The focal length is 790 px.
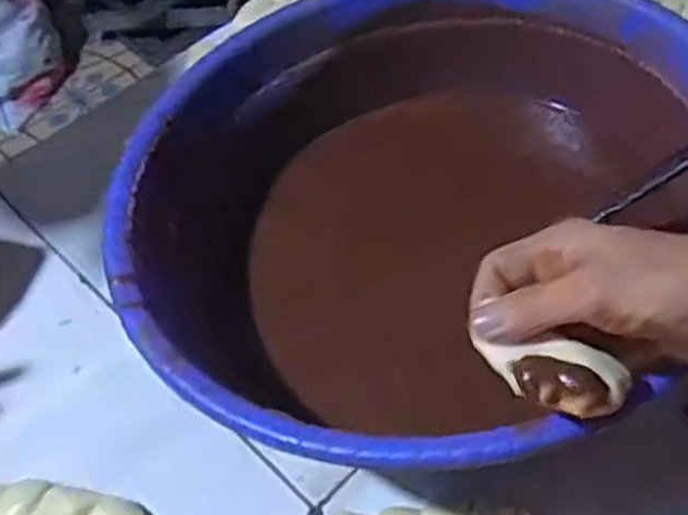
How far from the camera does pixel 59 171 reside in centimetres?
82.2

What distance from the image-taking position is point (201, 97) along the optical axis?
0.61 metres

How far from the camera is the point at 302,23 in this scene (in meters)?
0.63

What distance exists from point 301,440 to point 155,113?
29.0 cm

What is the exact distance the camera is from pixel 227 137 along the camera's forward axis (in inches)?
25.42

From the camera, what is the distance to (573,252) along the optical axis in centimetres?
34.6

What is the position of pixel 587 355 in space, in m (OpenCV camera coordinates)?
(0.112, 0.045, 0.346)

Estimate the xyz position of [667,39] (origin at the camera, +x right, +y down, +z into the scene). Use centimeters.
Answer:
(23.6, -15.9, 53.8)

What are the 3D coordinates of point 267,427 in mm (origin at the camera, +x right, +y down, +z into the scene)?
(-35, 87, 415)

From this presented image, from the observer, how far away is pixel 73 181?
809 millimetres

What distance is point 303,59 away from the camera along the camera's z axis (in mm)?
643

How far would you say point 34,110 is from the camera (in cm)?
249.3

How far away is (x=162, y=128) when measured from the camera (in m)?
0.59
